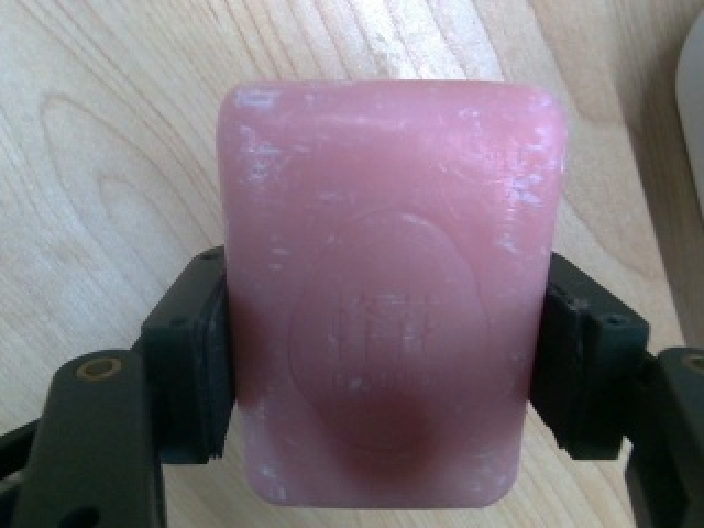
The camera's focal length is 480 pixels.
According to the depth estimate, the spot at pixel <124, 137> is 11.7 centimetres from the camera.
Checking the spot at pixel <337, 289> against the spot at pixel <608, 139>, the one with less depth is the spot at pixel <337, 289>.
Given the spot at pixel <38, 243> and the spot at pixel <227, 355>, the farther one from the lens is the spot at pixel <38, 243>.
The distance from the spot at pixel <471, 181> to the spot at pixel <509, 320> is 2.4 centimetres.
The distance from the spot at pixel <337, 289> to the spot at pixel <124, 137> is 7.7 centimetres.
